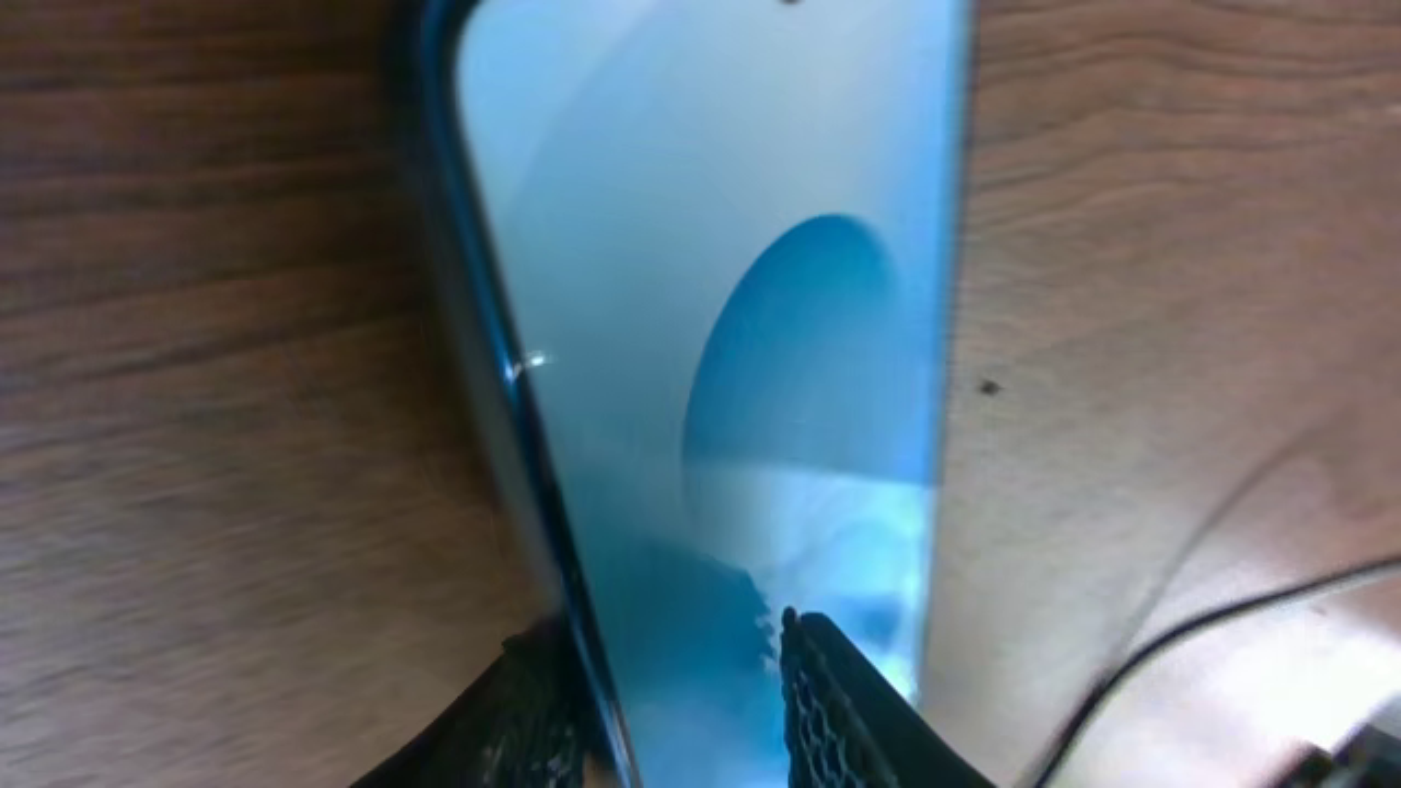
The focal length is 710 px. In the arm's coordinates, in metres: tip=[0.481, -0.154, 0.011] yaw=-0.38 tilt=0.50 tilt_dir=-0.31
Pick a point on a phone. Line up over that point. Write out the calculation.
Phone: at (688, 165)
Spot straight below the gripper: (652, 587)
Error right in the image ≈ 0.006 m
Error up in the image ≈ 0.060 m
Image right, in the arm's axes = (cos(yaw), sin(yaw)) = (cos(-0.38), sin(-0.38)) = (0.929, -0.371)
Image up, in the arm's axes = (-sin(yaw), cos(yaw)) = (0.371, 0.929)
Move = error right · image right + error up · image up = 0.006 · (0.929, -0.371) + 0.060 · (0.371, 0.929) = (0.028, 0.054) m
Goal = tip + move = (0.481, -0.154) + (0.028, 0.054) = (0.509, -0.100) m
Length of the move = √(0.028² + 0.054²) = 0.061 m
Already lined up (within 0.02 m)? 0.061 ≥ 0.02, so no
